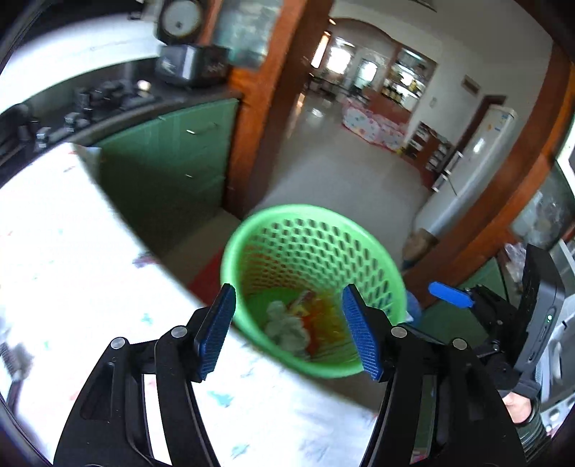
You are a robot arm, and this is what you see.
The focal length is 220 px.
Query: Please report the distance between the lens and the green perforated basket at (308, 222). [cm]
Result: Roughly 38.3 cm from the viewpoint.
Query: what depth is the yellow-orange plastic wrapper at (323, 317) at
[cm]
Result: Roughly 42.1 cm from the viewpoint.
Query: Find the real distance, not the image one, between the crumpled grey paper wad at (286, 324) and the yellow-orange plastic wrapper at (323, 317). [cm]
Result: Roughly 10.5 cm.
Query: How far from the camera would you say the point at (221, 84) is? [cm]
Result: Looks like 80.7 cm.
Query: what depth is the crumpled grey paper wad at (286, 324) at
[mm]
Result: 347 mm or so.
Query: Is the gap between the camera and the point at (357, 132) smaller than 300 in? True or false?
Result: true
